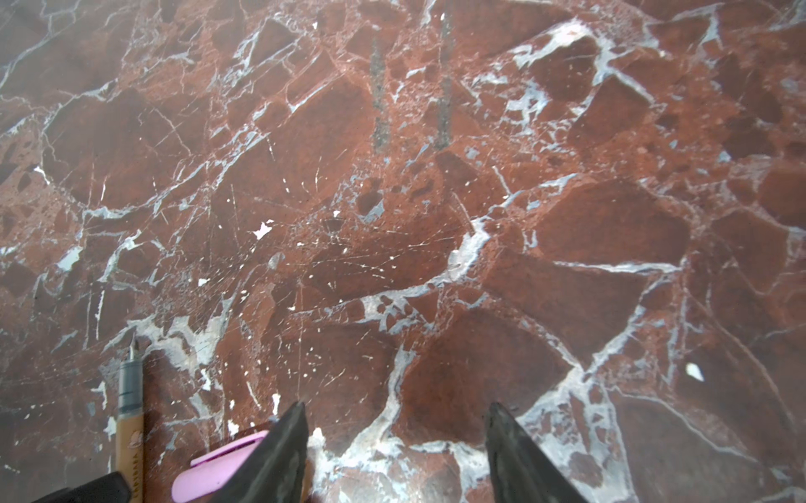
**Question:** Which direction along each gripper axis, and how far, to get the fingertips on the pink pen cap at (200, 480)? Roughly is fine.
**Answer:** Left by 10cm; down by 8cm; forward by 2cm.

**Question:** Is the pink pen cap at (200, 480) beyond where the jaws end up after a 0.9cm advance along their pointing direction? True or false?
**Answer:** True.

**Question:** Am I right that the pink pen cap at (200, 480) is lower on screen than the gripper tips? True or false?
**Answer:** True.

